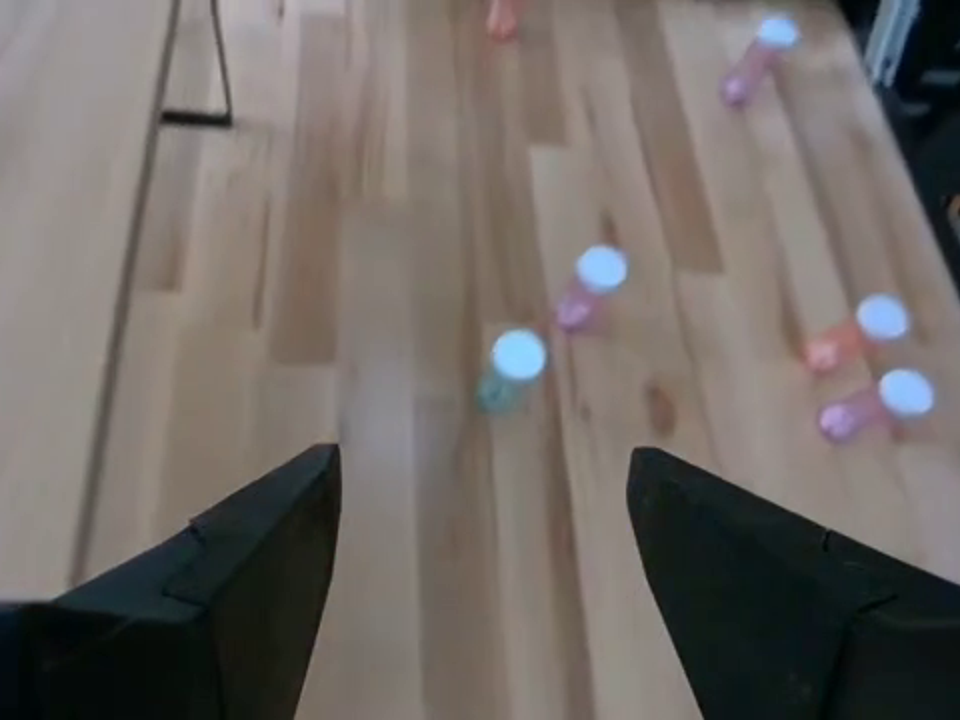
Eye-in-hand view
Would the gripper have to move left or right to meet the white cap at (907, 393)? Reply in plain English.
With respect to the fingers, the white cap at (907, 393) is located on the right.
Would the gripper have to move left or right to meet the pale green white-capped bottle? Reply in plain English.
With respect to the fingers, the pale green white-capped bottle is located on the right.
